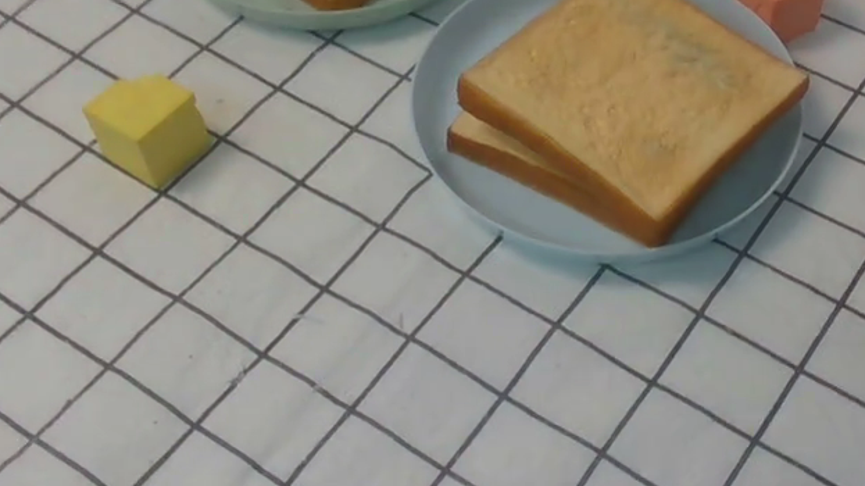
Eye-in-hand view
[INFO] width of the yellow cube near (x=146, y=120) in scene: 5.3 cm.
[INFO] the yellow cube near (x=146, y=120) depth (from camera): 57.1 cm.
